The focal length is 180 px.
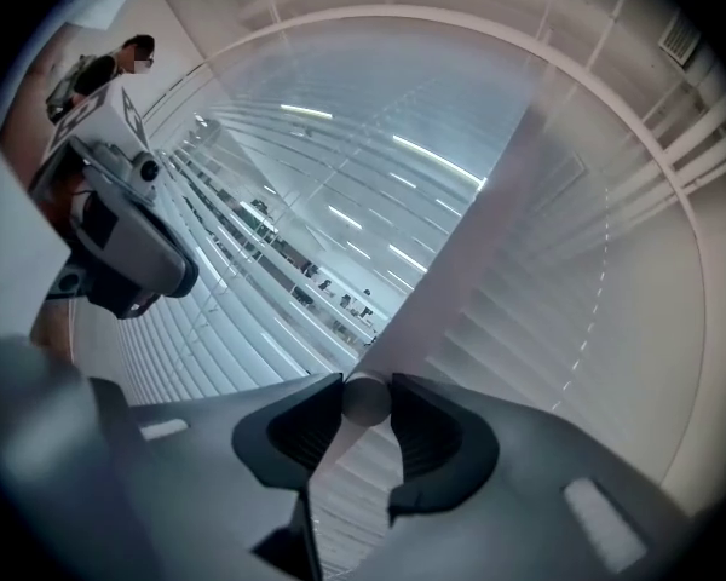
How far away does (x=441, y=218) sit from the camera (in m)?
0.164

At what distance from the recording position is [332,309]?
0.531ft

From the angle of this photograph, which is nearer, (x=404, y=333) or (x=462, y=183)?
(x=404, y=333)

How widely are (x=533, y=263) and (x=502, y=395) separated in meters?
0.133

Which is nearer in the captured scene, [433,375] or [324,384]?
[324,384]

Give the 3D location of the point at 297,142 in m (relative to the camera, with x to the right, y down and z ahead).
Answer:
(-0.095, -0.210, 0.207)

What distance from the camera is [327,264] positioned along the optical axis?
6.69 inches

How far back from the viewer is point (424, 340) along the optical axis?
0.105 meters

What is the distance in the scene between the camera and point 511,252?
0.148 meters

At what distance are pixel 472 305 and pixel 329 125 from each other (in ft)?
0.974

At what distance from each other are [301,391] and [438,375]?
0.115 metres

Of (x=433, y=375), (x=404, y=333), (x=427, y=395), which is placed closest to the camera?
(x=427, y=395)

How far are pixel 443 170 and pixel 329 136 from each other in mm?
158

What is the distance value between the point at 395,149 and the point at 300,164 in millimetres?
120

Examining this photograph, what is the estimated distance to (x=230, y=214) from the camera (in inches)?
7.83

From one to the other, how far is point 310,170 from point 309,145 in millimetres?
50

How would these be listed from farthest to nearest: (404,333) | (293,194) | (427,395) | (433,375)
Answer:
1. (293,194)
2. (433,375)
3. (404,333)
4. (427,395)

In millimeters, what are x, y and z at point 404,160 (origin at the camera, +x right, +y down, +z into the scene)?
(48, -150, 180)

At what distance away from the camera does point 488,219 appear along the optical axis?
0.391ft

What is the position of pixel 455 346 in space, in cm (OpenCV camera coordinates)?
(7.9, 4.9, 14.3)

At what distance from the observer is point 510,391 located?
130mm

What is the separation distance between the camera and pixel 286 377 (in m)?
0.152

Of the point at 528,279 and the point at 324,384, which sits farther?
the point at 528,279
